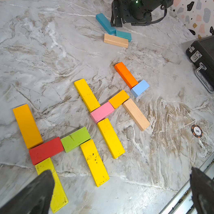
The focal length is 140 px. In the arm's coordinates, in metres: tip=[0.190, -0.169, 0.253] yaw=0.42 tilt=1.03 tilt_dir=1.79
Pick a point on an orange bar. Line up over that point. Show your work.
Orange bar: at (27, 125)
Going straight down, the gripper lands at: (86, 181)
Error right in the picture ≈ -0.137 m
Error up in the picture ≈ 0.096 m
Picture right, in the arm's axes = (cos(yaw), sin(yaw)) = (cos(0.42), sin(0.42)) = (0.913, 0.408)
Picture up, in the arm's axes = (-sin(yaw), cos(yaw)) = (-0.408, 0.913)
Move = error right * picture right + error up * picture up = -0.137 * (0.913, 0.408) + 0.096 * (-0.408, 0.913) = (-0.164, 0.032) m
Target = tip + move = (0.190, -0.169) + (-0.164, 0.032) = (0.026, -0.137) m
Length of the move = sqrt((-0.164)^2 + 0.032^2) = 0.167 m
Already lined up (within 0.02 m)? 0.167 >= 0.02, so no
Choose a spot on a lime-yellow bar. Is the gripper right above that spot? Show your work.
Lime-yellow bar: at (59, 194)
Going straight down, the gripper lands at: (86, 181)
Error right in the picture ≈ -0.049 m
Error up in the picture ≈ -0.021 m
Picture right, in the arm's axes = (cos(yaw), sin(yaw)) = (cos(0.42), sin(0.42)) = (0.913, 0.408)
Picture up, in the arm's axes = (-sin(yaw), cos(yaw)) = (-0.408, 0.913)
Move = error right * picture right + error up * picture up = -0.049 * (0.913, 0.408) + (-0.021) * (-0.408, 0.913) = (-0.036, -0.039) m
Target = tip + move = (0.190, -0.169) + (-0.036, -0.039) = (0.154, -0.208) m
Length of the move = sqrt((-0.036)^2 + (-0.039)^2) = 0.053 m
Lined up (within 0.02 m)? 0.053 >= 0.02, so no
